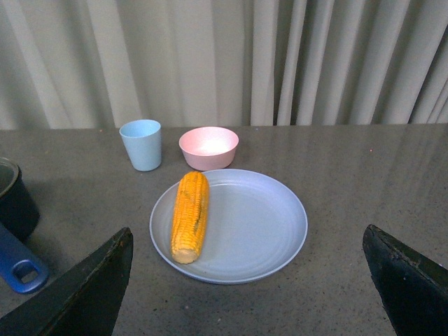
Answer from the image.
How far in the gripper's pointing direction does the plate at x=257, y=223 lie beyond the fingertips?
24.7 cm
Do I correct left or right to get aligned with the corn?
Left
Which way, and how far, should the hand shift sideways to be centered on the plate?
Right 4.1 cm
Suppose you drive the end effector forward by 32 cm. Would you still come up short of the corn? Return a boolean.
False
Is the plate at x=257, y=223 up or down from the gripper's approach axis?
Down
